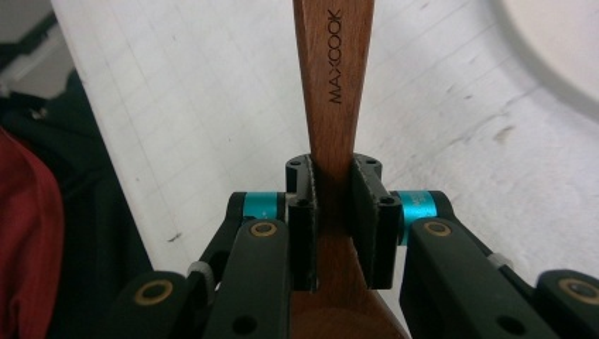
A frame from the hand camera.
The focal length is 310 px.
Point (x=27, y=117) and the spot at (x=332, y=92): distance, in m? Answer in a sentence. The vector from point (x=27, y=117) to the spot at (x=332, y=92) has a length of 0.434 meters.
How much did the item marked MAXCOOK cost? Can't tell from the photo.
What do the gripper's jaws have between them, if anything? A brown wooden utensil.
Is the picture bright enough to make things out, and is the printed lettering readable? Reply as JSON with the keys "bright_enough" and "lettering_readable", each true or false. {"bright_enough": true, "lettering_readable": true}
